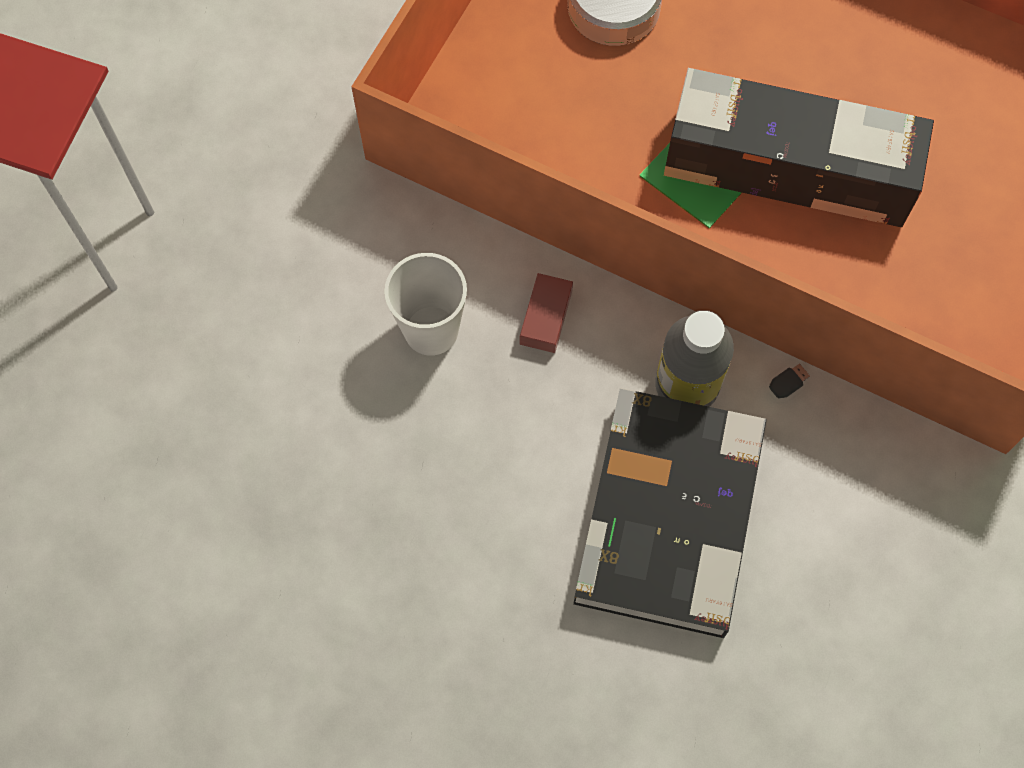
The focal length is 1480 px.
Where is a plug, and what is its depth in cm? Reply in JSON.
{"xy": [788, 381], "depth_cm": 122.4}
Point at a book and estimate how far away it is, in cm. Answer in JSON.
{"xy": [671, 513], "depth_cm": 116.4}
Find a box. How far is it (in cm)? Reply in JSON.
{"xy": [799, 147], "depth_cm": 122.8}
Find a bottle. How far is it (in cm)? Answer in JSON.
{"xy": [695, 359], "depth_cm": 113.6}
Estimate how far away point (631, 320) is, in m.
1.254
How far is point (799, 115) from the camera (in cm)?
123.8
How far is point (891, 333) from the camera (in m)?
1.123
